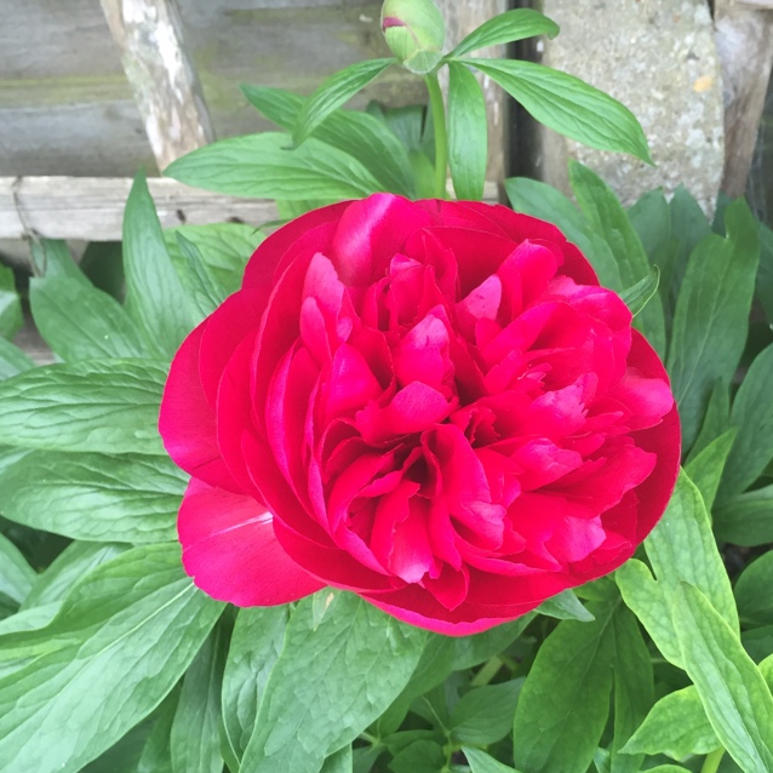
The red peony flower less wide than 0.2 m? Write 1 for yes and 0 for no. 1
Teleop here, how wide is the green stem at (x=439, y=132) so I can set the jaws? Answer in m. roughly 0.004 m
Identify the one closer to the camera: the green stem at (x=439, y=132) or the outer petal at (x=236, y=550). The outer petal.
